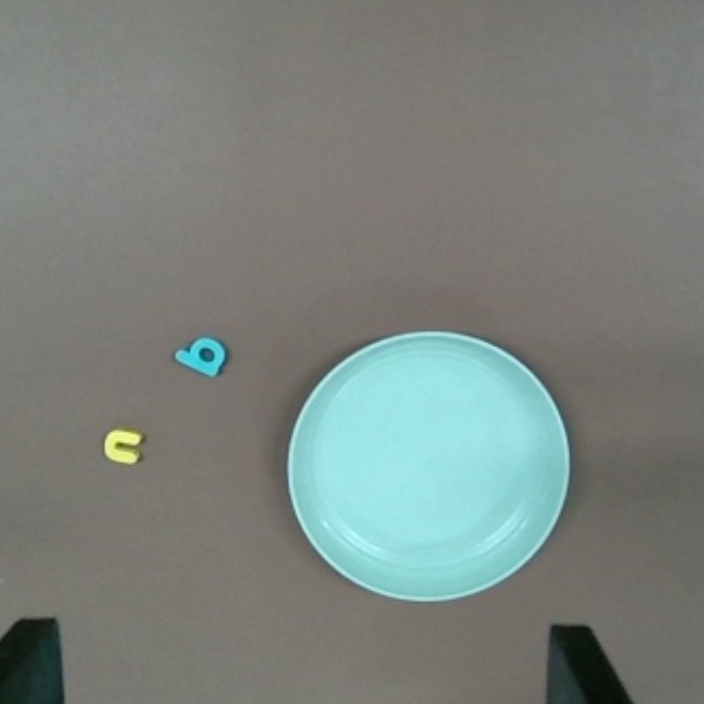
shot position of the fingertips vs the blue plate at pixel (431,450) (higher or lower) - Lower.
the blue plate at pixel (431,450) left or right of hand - Right.
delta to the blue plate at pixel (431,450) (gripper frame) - Right: 0.062 m, down: 0.070 m and forward: 0.433 m.
